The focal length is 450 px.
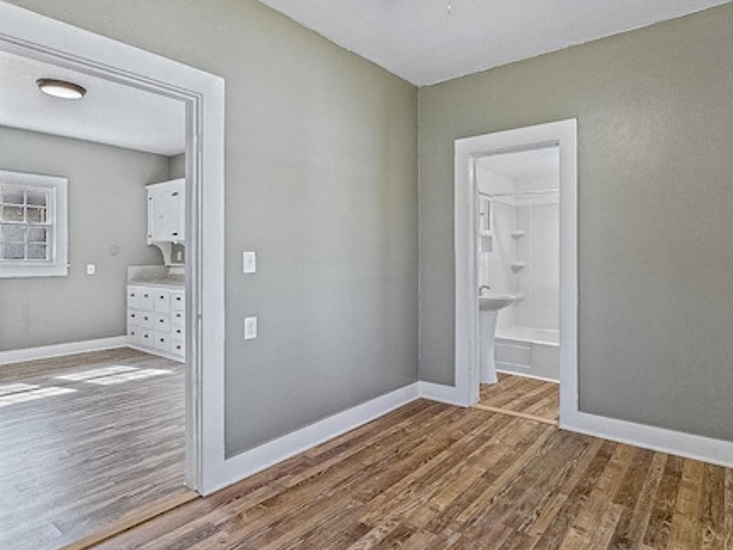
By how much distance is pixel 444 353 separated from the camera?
3.65 m

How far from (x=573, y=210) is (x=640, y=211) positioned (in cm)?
40

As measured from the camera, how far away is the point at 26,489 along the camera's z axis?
2.50 meters

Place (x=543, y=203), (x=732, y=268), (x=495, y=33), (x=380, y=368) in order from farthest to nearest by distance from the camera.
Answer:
(x=543, y=203)
(x=380, y=368)
(x=495, y=33)
(x=732, y=268)

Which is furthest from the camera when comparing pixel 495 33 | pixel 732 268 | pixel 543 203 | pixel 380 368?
pixel 543 203

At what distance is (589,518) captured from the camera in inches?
75.8

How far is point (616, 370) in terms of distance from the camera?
9.00 ft

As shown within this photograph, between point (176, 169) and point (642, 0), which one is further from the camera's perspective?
point (176, 169)

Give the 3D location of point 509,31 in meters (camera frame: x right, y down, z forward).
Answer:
(0.92, -1.53, 2.79)

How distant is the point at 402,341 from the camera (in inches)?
144

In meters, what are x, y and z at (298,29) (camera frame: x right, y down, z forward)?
(-0.39, -1.50, 2.86)

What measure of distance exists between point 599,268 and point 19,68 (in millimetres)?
4681

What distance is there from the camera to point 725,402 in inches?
92.4

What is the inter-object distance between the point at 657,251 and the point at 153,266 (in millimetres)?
6427

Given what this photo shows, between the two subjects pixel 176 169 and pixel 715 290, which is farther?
pixel 176 169

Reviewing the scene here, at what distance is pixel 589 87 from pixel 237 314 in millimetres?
2621

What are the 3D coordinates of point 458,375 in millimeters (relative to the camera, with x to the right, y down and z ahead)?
(760, 810, 3556)

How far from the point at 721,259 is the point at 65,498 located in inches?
145

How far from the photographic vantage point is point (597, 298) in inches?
111

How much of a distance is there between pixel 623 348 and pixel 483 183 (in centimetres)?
329

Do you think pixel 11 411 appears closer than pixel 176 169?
Yes

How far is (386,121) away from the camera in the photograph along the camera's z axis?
350 cm

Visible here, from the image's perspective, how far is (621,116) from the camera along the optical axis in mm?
2713
